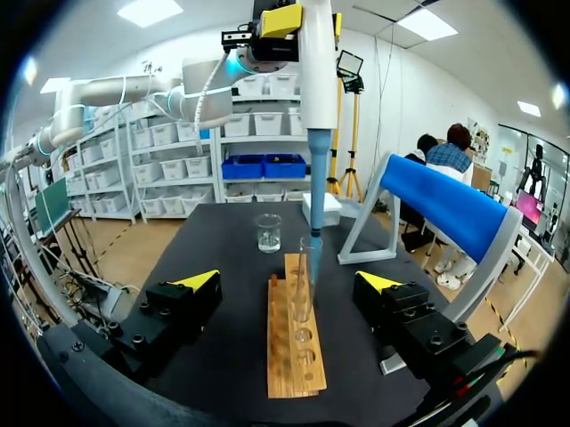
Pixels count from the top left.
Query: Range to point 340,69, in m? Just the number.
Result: 1.309
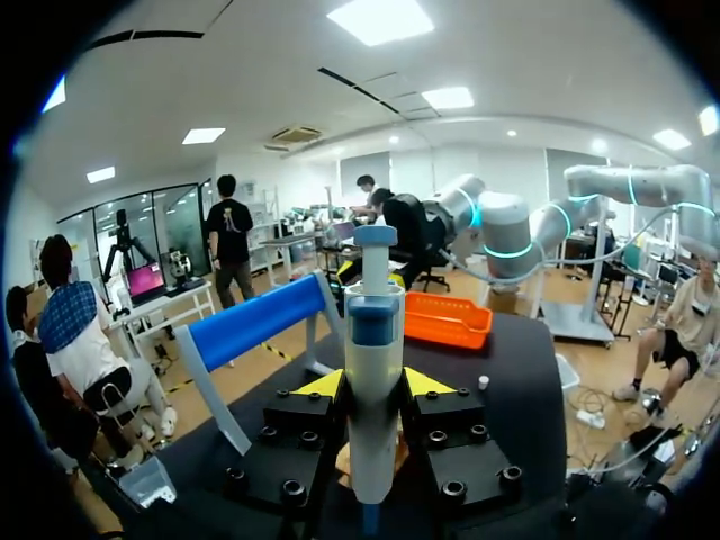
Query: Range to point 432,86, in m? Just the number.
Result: 2.069
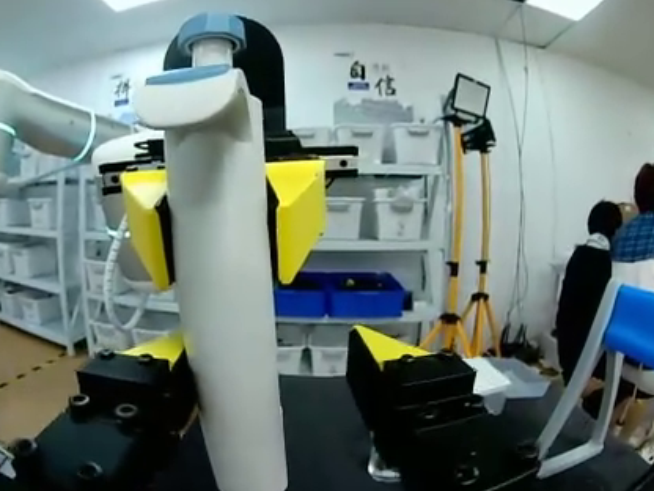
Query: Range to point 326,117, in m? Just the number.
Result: 2.276
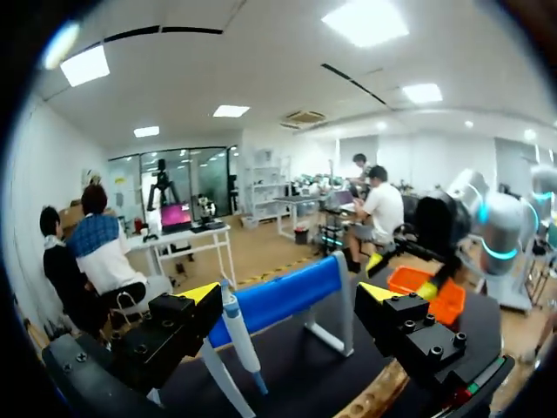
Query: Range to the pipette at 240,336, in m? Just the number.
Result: 0.193
